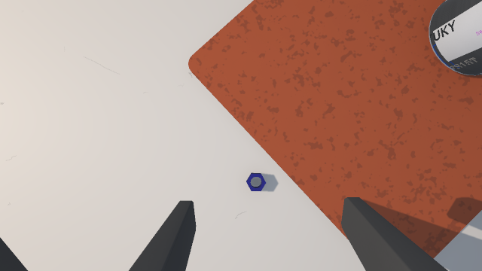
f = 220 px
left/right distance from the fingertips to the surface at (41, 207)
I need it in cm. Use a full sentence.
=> To be in line with the surface at (41, 207), the fingertips should slide 16.8 centimeters to the left.
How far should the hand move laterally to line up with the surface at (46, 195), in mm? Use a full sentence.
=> With respect to the gripper tips, the lateral displacement of the surface at (46, 195) is 164 millimeters to the left.
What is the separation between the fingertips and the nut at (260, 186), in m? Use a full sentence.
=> From the fingertips, the distance to the nut at (260, 186) comes to 0.066 meters.
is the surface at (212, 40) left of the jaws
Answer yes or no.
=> yes
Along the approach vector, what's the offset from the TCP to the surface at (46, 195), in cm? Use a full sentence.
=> The gripper's remaining advance to be level with the surface at (46, 195) is 6.3 centimeters.
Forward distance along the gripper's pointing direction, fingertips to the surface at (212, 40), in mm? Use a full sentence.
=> Only counting the approach direction, the surface at (212, 40) is forward of the fingertip plane by 107 millimeters.
